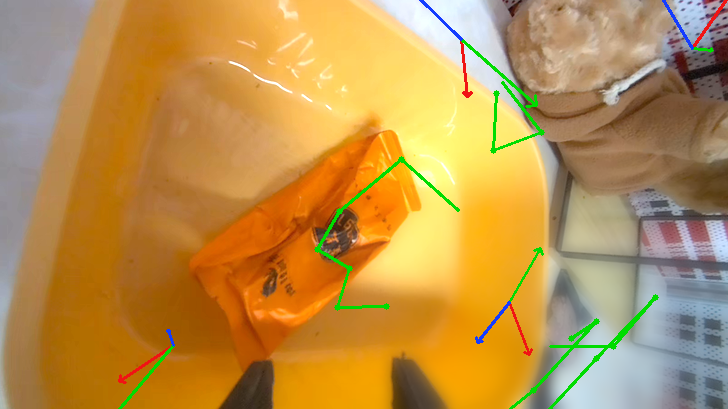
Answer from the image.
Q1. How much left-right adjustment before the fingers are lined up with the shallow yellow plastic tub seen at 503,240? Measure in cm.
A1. 12.4 right

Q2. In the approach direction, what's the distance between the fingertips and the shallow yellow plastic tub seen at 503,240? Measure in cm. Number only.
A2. 12.2

